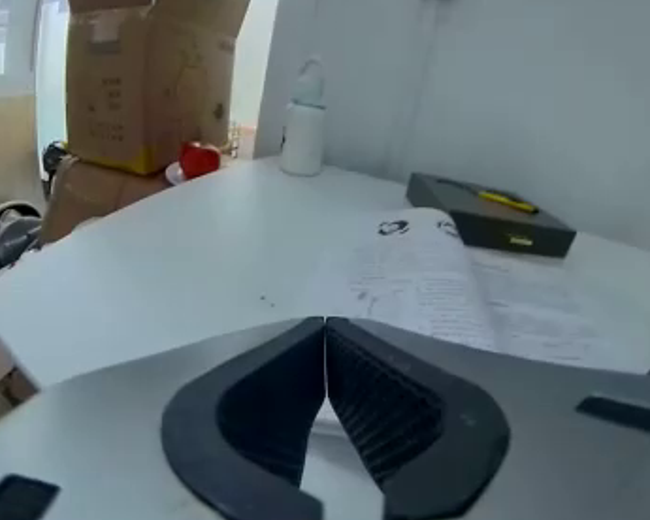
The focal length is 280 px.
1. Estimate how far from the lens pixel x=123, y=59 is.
about 13.5in
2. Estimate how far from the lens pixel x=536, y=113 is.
about 21.0in
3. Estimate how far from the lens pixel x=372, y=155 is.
about 25.7in
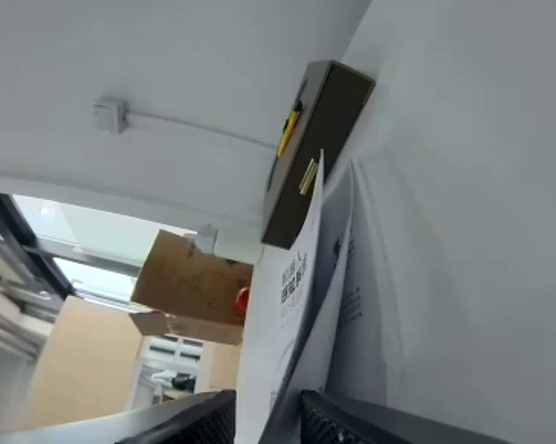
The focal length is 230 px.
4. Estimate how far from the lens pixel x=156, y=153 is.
about 24.3in
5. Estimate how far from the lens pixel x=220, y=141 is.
about 23.5in
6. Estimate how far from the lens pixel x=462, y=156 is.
about 3.9in
